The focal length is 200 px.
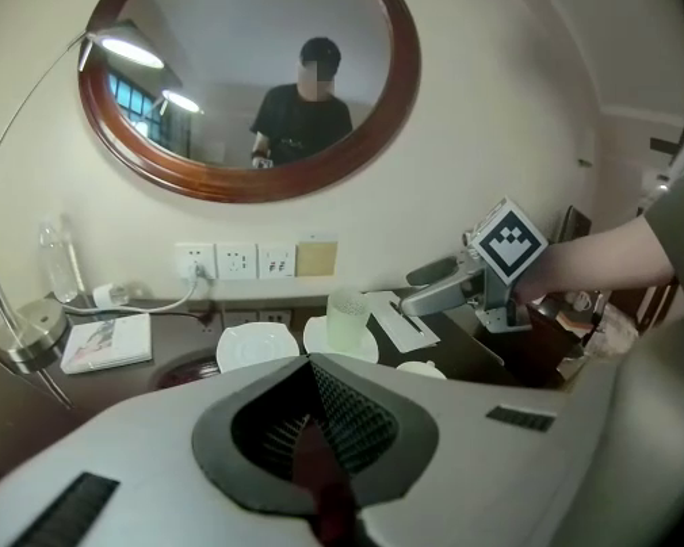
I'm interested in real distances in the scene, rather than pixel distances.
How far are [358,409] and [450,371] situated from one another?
391mm

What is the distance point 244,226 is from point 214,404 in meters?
0.410

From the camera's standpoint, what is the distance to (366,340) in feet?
1.365

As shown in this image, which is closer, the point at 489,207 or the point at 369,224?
the point at 369,224

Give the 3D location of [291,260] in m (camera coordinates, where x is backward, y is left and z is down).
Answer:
(-0.482, 0.120, -0.030)

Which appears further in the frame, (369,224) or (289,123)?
(369,224)

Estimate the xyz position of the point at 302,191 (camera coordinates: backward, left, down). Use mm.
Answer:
(-403, 80, -173)

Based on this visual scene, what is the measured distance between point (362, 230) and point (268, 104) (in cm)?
36.4

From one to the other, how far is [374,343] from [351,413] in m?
0.341

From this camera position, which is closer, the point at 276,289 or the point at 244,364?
the point at 244,364

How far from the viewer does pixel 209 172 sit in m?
0.312

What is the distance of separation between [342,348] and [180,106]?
1.858 feet

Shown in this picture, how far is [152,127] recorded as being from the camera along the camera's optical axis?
0.231m

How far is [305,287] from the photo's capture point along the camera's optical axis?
53.6 centimetres

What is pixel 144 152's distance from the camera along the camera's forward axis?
0.779 ft

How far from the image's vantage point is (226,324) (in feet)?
1.274

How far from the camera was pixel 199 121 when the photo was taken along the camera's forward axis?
268 millimetres

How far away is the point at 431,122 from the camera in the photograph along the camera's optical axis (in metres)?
0.460

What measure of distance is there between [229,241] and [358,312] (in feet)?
1.032

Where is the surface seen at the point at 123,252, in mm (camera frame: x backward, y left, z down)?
(-311, 496, -35)

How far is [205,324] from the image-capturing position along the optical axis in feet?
1.208

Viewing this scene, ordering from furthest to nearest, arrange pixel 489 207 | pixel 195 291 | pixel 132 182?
1. pixel 489 207
2. pixel 195 291
3. pixel 132 182

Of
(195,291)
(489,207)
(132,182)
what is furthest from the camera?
(489,207)
